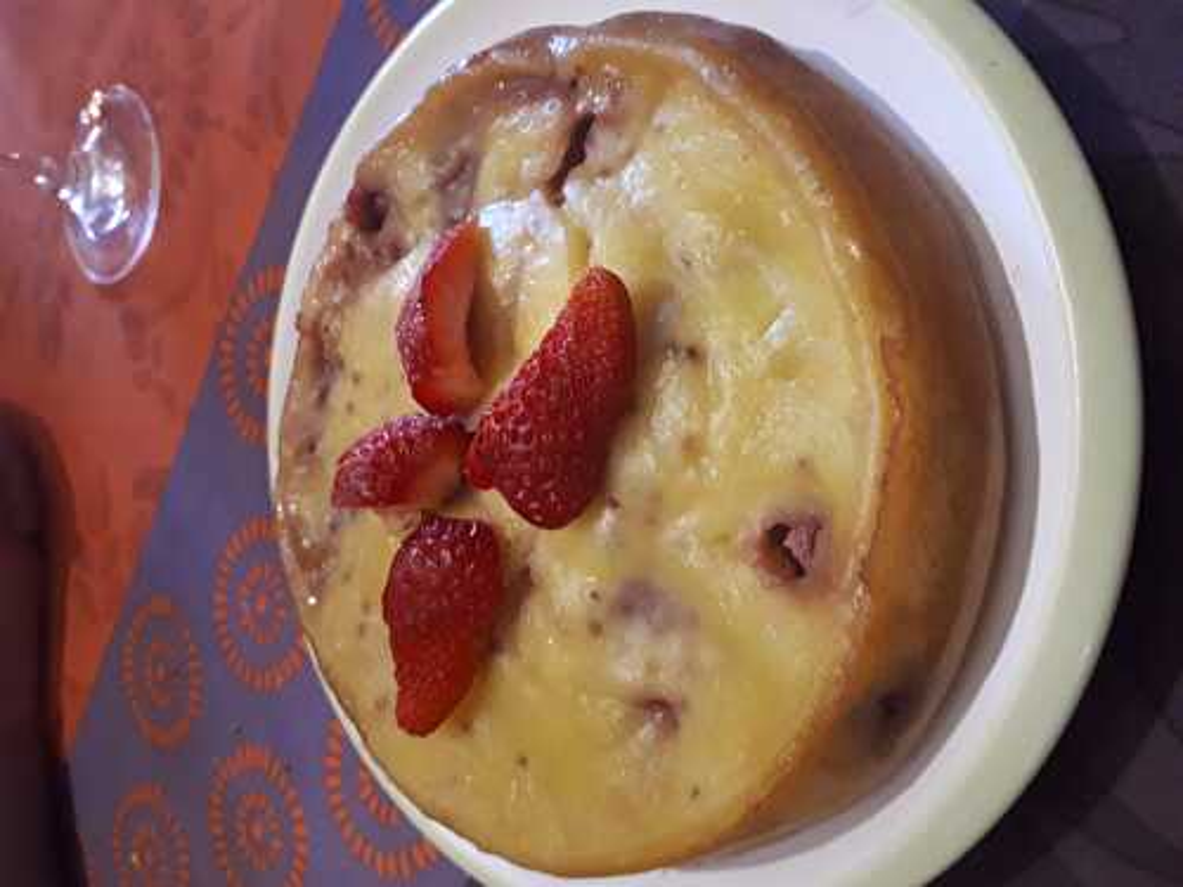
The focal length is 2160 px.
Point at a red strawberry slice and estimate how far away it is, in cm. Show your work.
Position in the image: (561, 408)
Edge pixels: (516, 509), (618, 277)
Span in pixels = sqrt((618 - 516)**2 + (509 - 277)**2) = 253 px
Physical span ~ 5.5 cm
Distance = focal length * physical span / span in pixels = 2160 * 5.5 / 253 = 47.0 cm
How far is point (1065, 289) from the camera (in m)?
0.442
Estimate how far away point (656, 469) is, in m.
0.471
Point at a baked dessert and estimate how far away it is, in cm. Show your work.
Position in the image: (710, 455)
Edge pixels: (640, 866), (654, 15)
Span in pixels = sqrt((654 - 640)**2 + (866 - 15)**2) = 851 px
Physical span ~ 18.7 cm
Distance = focal length * physical span / span in pixels = 2160 * 18.7 / 851 = 47.5 cm
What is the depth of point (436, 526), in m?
0.509
